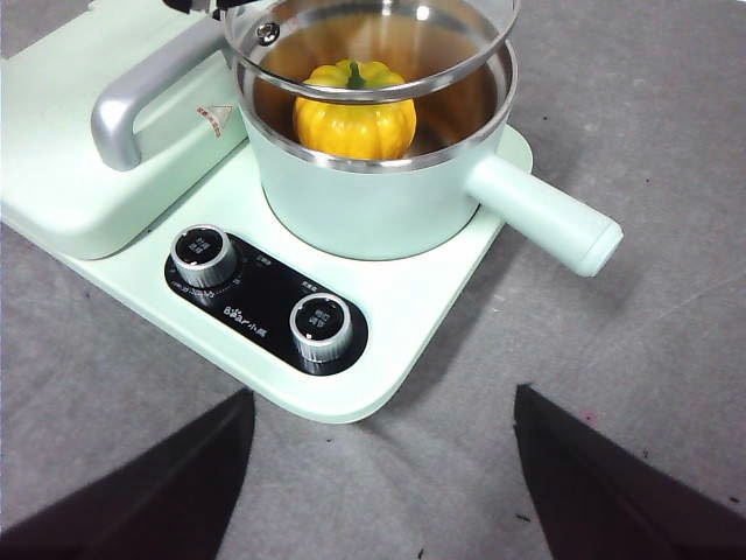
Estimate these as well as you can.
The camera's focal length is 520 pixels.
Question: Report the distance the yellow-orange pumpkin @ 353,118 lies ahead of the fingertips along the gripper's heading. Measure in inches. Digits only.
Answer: 9.2

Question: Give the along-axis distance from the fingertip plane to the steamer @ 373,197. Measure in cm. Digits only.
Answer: 16.7

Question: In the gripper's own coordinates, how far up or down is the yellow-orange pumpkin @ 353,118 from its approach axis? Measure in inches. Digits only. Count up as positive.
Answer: 1.8

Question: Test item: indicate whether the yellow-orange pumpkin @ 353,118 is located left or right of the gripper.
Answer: left

